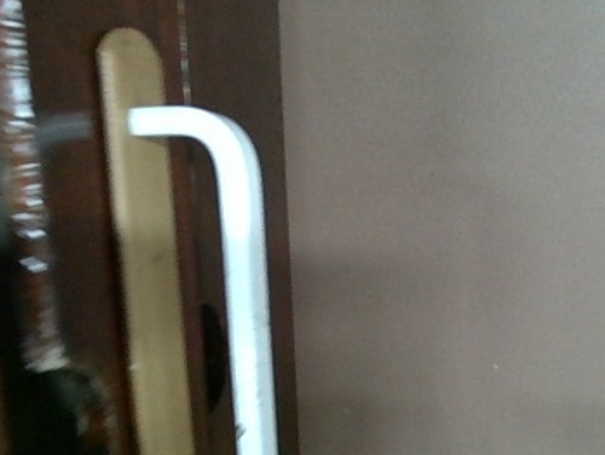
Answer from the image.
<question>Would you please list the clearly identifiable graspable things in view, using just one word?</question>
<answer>Handle</answer>
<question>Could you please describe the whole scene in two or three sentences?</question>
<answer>A white, bent handle is attached to a long gold-coloured plate on a dark brown surface that looks like a door. To the right is a plain greyish-brown surface, and along the left edge there is a rough, shiny, reddish-brown strip. The picture is somewhat blurry.</answer>
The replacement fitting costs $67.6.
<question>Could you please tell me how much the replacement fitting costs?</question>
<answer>It costs $67.6.</answer>
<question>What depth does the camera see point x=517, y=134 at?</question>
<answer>30.6 cm</answer>
